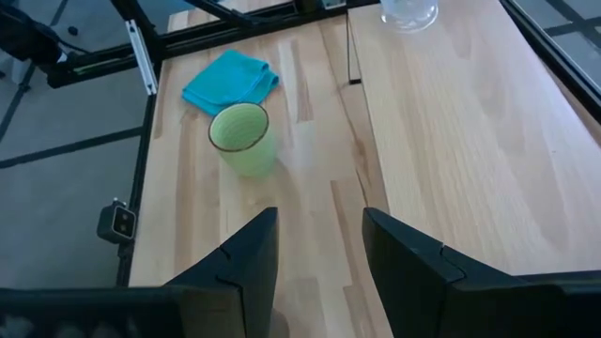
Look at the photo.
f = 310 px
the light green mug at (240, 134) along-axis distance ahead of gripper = 352 mm
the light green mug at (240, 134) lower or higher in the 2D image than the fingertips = higher
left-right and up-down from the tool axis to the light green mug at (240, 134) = left by 99 mm, down by 57 mm
